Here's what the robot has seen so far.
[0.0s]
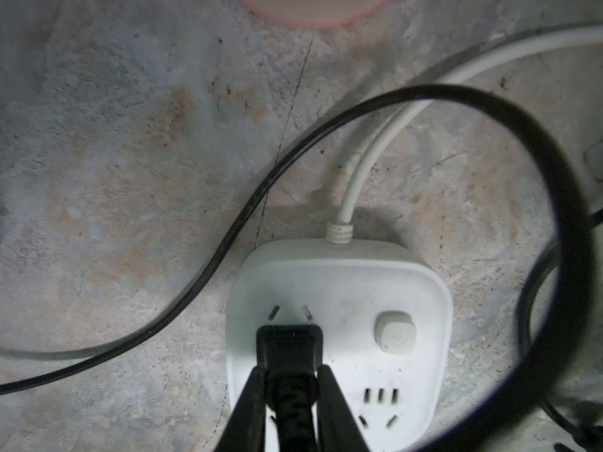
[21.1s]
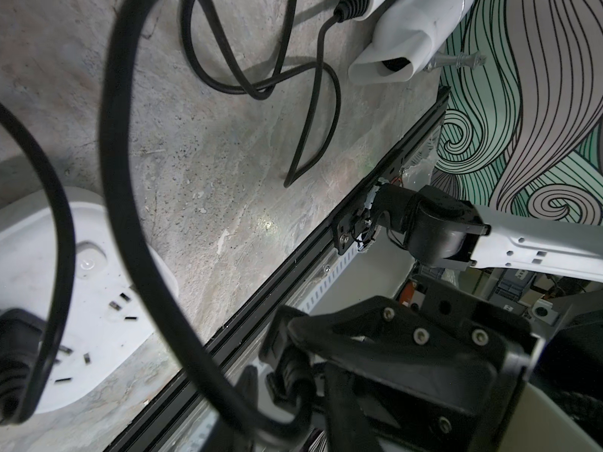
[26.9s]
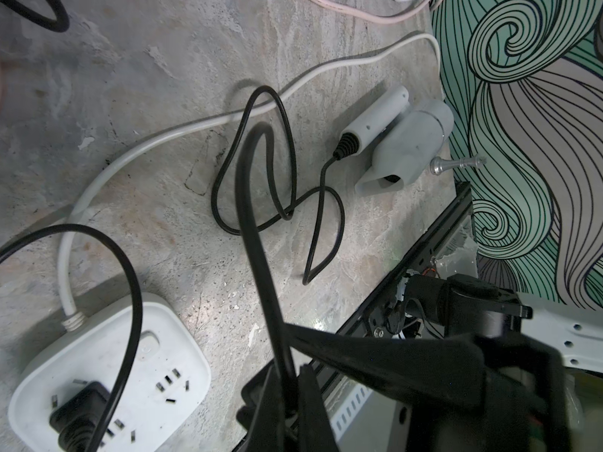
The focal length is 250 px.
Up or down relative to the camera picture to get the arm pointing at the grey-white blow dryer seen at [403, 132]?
Move the hand up.

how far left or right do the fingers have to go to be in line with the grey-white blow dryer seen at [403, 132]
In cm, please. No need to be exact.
It comes to 14 cm right.

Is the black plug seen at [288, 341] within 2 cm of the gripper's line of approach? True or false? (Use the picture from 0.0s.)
True.

